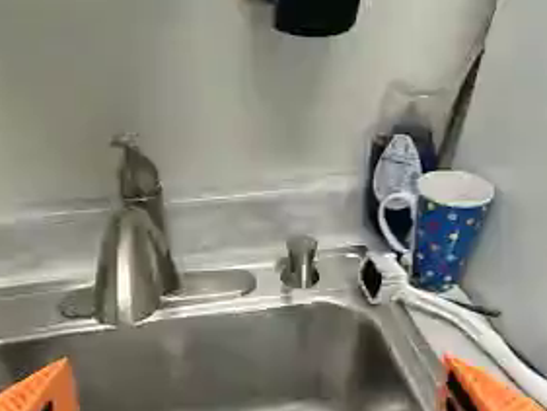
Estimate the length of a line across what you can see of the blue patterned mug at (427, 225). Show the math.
Actual span ~ 12.3 cm
Endpoints: (411, 262), (451, 171)
Span in pixels = sqrt((451 - 411)**2 + (262 - 171)**2) = 99 px
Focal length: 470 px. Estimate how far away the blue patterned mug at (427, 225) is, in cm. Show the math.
Distance = focal length * actual span / span in pixels = 470 * 12.3 / 99 = 58.4 cm
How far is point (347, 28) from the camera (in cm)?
47.9
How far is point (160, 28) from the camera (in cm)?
53.0
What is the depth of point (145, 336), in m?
0.60
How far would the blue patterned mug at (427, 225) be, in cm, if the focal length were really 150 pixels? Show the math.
Distance = focal length * actual span / span in pixels = 150 * 12.3 / 99 = 18.6 cm
